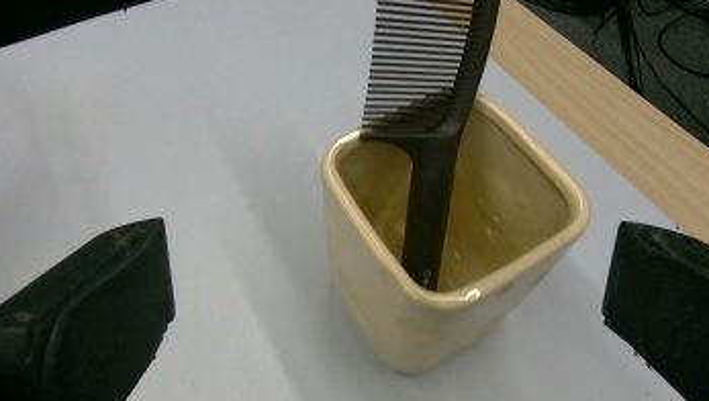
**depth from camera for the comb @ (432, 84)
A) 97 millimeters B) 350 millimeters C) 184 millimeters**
C)

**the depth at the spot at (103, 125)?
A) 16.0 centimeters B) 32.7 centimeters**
B)

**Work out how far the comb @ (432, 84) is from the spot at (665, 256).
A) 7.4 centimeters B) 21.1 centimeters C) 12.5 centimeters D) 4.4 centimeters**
C)

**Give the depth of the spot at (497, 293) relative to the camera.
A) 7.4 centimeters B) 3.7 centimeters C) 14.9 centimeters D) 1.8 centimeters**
C)

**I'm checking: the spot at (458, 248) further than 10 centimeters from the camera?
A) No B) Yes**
B)

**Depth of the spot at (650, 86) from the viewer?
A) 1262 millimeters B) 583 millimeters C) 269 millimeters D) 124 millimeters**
A)

